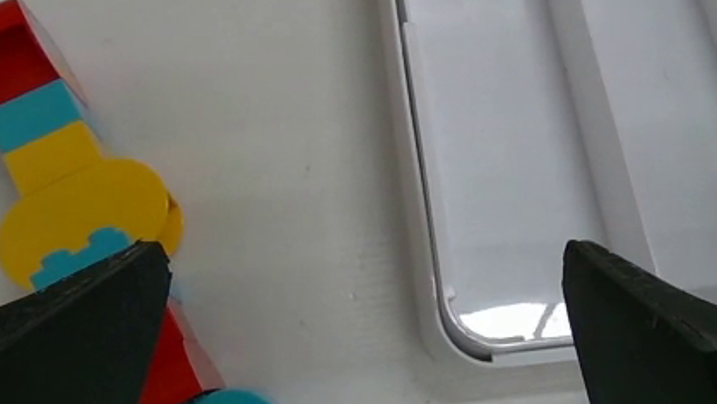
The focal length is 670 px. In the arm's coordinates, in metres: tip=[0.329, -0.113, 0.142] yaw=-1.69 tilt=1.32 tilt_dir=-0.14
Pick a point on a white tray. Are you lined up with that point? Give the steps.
White tray: at (599, 83)
Where the gripper would land if lowered straight down: (353, 357)
Error right in the picture ≈ 0.104 m
Error up in the picture ≈ 0.111 m
Picture right, in the arm's axes = (cos(yaw), sin(yaw)) = (cos(-1.69), sin(-1.69)) = (-0.119, -0.993)
Picture up, in the arm's axes = (-sin(yaw), cos(yaw)) = (0.993, -0.119)
Move = error right · picture right + error up · picture up = 0.104 · (-0.119, -0.993) + 0.111 · (0.993, -0.119) = (0.098, -0.116) m
Target = tip + move = (0.329, -0.113) + (0.098, -0.116) = (0.427, -0.229) m
Distance to move = √(0.098² + (-0.116)²) = 0.152 m
Lined up (within 0.02 m)? 0.152 ≥ 0.02, so no
